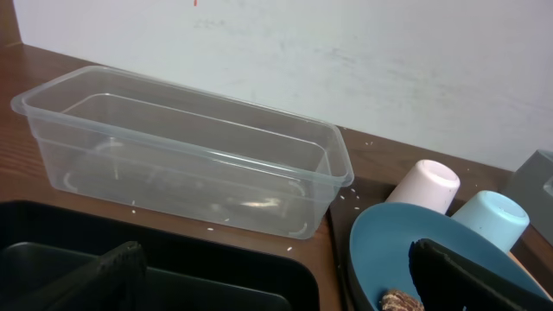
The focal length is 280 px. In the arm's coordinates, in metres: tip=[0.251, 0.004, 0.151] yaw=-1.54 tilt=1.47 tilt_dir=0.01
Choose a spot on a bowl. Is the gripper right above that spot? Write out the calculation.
Bowl: at (394, 224)
Spot straight below the gripper: below the picture
Offset right in the picture ≈ 0.182 m
Offset up in the picture ≈ 0.184 m
Picture right, in the arm's axes = (cos(yaw), sin(yaw)) = (cos(-1.54), sin(-1.54)) = (0.031, -1.000)
Picture up, in the arm's axes = (-sin(yaw), cos(yaw)) = (1.000, 0.031)
Move = offset right × picture right + offset up × picture up = 0.182 × (0.031, -1.000) + 0.184 × (1.000, 0.031) = (0.190, -0.176) m
Goal = tip + move = (0.251, 0.004) + (0.190, -0.176) = (0.441, -0.172) m
Length of the move = √(0.190² + (-0.176)²) = 0.259 m
Lined up (within 0.02 m)? 0.259 ≥ 0.02, so no
